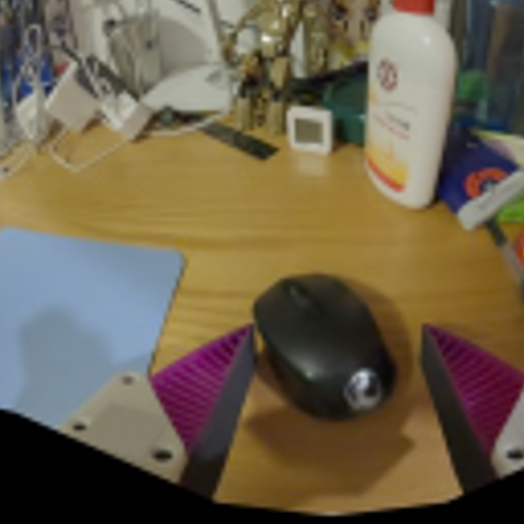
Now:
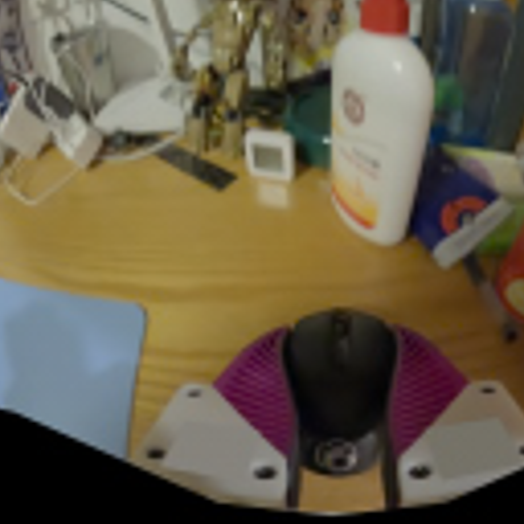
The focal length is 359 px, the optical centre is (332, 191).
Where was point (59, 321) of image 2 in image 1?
[95, 266]
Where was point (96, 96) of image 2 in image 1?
[144, 79]
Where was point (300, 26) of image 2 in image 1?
[340, 21]
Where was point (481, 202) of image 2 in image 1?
[502, 173]
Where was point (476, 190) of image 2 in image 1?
[498, 162]
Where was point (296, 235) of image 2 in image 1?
[332, 198]
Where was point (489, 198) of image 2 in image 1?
[509, 169]
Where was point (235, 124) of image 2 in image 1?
[278, 104]
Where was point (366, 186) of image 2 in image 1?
[397, 148]
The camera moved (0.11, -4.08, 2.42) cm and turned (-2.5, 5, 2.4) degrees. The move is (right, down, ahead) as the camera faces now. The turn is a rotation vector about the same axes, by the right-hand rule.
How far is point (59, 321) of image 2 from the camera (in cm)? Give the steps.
Match in image 1: (95, 266)
Lens distortion: too large to triangulate
Depth by eye ≈ 19.8 cm
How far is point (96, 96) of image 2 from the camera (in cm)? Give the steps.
Match in image 1: (144, 79)
Lens distortion: too large to triangulate
Depth by eye ≈ 38.2 cm
